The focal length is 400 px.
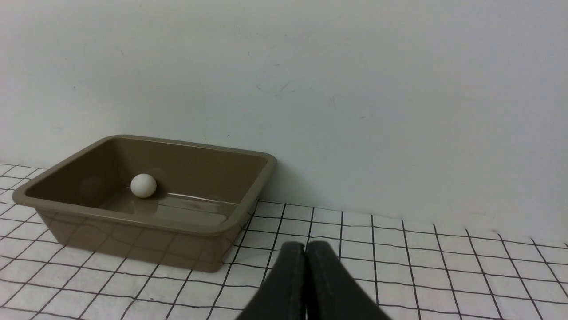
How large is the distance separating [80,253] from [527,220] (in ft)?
2.158

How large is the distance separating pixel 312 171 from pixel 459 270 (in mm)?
262

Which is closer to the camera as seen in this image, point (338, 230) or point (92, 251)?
point (92, 251)

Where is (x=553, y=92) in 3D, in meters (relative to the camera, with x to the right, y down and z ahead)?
(0.340, -0.098, 0.529)

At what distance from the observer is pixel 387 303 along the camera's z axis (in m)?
0.496

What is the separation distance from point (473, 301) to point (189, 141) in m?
0.490

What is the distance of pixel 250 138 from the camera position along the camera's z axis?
658 mm

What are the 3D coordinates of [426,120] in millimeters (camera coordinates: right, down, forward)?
(192, -68, 581)

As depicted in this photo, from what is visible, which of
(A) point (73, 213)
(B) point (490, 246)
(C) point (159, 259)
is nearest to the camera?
(A) point (73, 213)

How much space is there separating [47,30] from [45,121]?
0.172 metres

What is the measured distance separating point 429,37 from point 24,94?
0.682m

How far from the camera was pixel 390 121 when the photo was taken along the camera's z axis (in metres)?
0.593

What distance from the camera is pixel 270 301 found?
0.082m

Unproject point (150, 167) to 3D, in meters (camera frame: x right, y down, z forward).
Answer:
(-0.249, 0.001, 0.704)

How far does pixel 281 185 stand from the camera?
68.6 cm

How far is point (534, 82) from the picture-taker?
528 millimetres

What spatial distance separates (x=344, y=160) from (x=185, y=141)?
27.2cm

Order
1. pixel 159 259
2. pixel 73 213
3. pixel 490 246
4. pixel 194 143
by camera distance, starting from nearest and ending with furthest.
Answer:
pixel 73 213
pixel 159 259
pixel 490 246
pixel 194 143

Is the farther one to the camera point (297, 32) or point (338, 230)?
point (338, 230)

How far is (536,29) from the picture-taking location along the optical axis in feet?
1.641

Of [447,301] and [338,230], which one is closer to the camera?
[447,301]

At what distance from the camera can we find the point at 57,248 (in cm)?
57.3

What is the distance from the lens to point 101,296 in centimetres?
48.9
